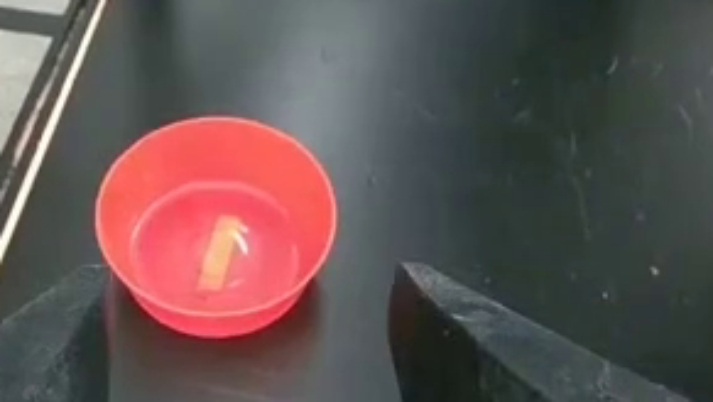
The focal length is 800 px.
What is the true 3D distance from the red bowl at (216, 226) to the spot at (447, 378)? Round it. about 35 cm
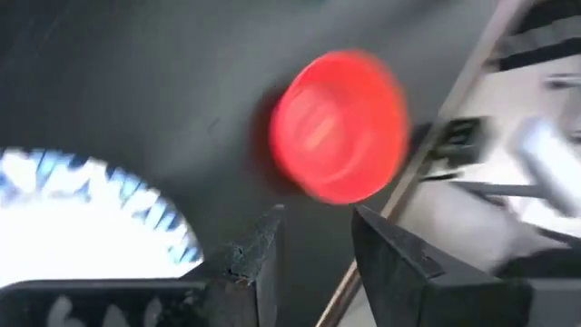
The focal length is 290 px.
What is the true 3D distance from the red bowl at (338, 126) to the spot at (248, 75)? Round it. about 9 cm
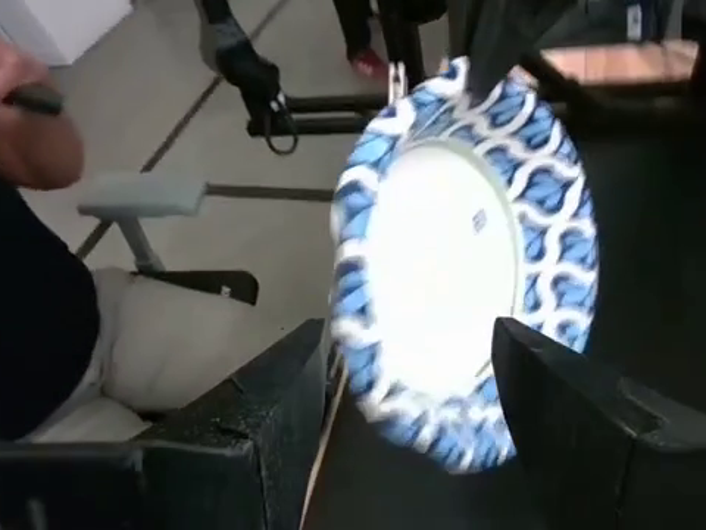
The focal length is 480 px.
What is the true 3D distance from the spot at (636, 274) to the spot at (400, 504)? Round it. about 31 cm
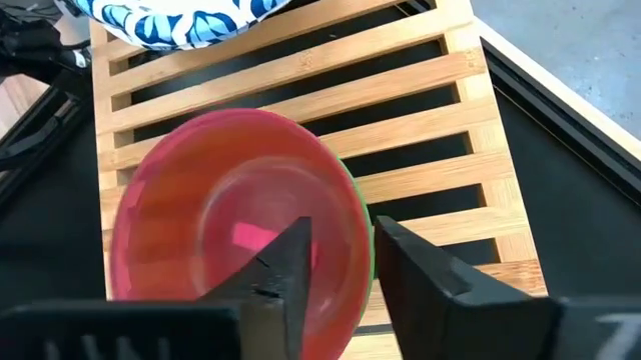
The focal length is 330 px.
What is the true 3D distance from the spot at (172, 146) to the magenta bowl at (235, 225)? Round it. about 5 cm
